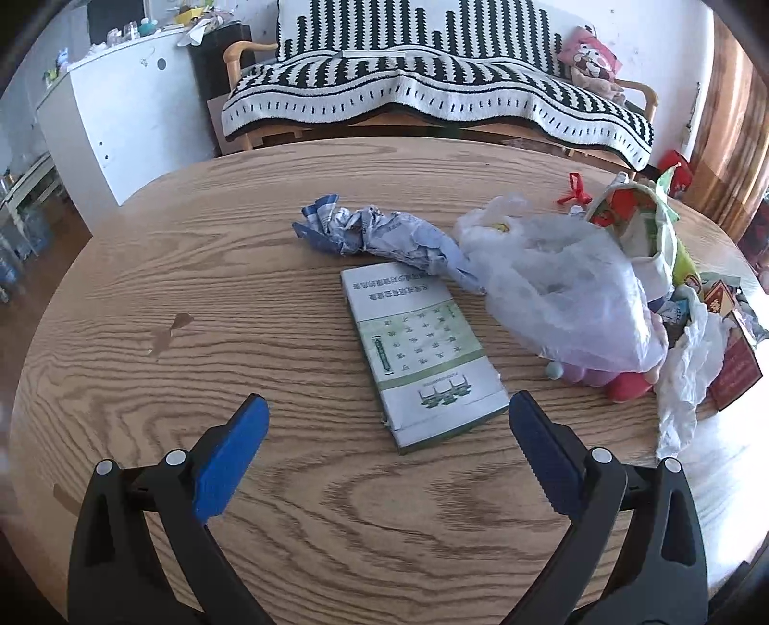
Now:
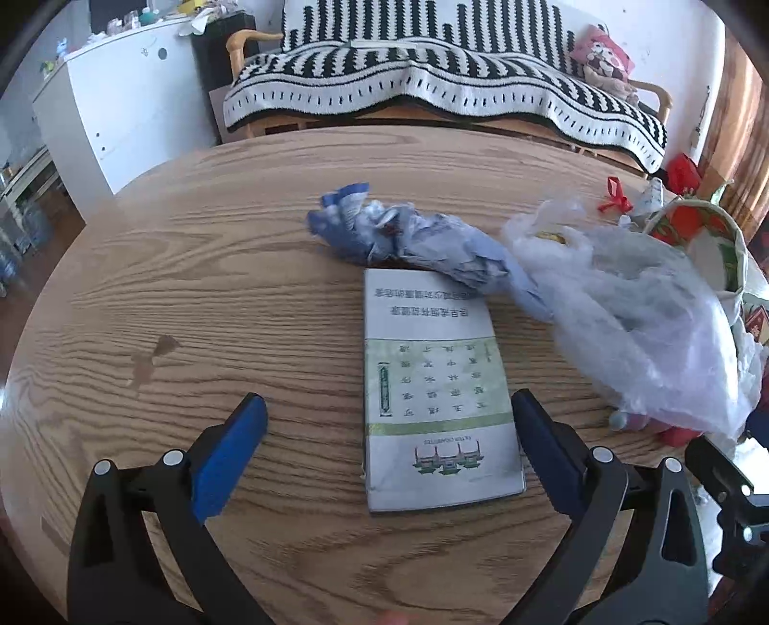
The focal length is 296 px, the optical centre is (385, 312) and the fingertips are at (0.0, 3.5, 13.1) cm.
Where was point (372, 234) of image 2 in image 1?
[342, 235]
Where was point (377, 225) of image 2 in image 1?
[345, 227]
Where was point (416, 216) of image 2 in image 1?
[376, 216]
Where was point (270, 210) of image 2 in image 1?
[267, 213]
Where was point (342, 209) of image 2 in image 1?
[319, 217]
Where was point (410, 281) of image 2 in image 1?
[378, 272]
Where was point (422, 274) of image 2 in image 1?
[386, 265]
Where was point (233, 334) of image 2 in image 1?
[236, 309]
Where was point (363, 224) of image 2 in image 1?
[334, 228]
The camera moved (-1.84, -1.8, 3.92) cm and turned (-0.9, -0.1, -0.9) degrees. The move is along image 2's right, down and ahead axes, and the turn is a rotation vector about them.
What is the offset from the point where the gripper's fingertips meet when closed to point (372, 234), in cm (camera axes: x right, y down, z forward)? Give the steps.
Match in image 1: (342, 235)
Lens distortion: small
Corrected for the turn = (342, 235) rotated by (0.9, 0.1, 0.9) degrees = (344, 229)
Disparity in x = 344 - 372 = -28 px
Pixels from centre = 344 - 385 = -41 px
Depth = (focal length · move right - pixels from centre · move ahead) / disparity = (296 · (-1.84) - (-41) · 3.92) / (-28) = (-544.64 - (-160.72)) / (-28) = -383.92 / (-28) = 13.7 cm
Right of the camera = (x - centre x) · depth / focal length = (372 - 385) · 13.7 / 296 = -0.6 cm
Down from the camera = (y - centre y) · depth / focal length = (234 - 312) · 13.7 / 296 = -3.6 cm
Offset = (right, down, depth) - fingertips = (-0.6, -3.6, 13.7) - (0.0, 3.5, 13.1) = (-0.6, -7.1, 0.6) cm
Between the fingers? no
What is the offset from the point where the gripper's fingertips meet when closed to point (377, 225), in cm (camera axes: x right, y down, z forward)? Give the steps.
Match in image 1: (345, 227)
Lens distortion: too large to triangulate
Depth by eye ≈ 13.8 cm
Right of the camera = (x - centre x) · depth / focal length = (377 - 385) · 13.8 / 296 = -0.4 cm
Down from the camera = (y - centre y) · depth / focal length = (225 - 312) · 13.8 / 296 = -4.1 cm
Offset = (right, down, depth) - fingertips = (-0.4, -4.1, 13.8) - (0.0, 3.5, 13.1) = (-0.4, -7.6, 0.7) cm
Between the fingers? no
